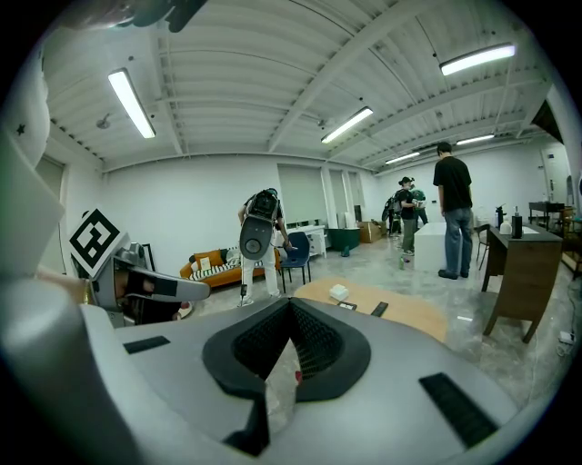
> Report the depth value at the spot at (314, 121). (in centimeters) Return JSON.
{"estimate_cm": 226.9}
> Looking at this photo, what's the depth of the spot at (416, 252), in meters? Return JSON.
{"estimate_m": 1.665}
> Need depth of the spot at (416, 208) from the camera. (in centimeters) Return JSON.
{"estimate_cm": 211.6}
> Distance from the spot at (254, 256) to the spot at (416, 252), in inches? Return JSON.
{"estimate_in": 92.7}
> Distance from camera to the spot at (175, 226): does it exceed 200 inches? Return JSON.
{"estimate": false}
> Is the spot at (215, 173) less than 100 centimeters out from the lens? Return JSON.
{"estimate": false}
